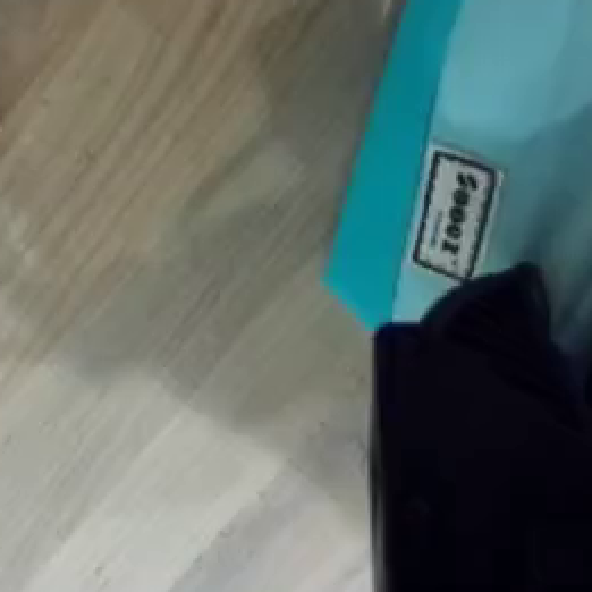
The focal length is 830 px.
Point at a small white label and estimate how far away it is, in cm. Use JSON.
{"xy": [463, 182], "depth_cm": 20.4}
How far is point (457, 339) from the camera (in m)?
0.16
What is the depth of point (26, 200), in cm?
21.1
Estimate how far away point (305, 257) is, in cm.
24.9
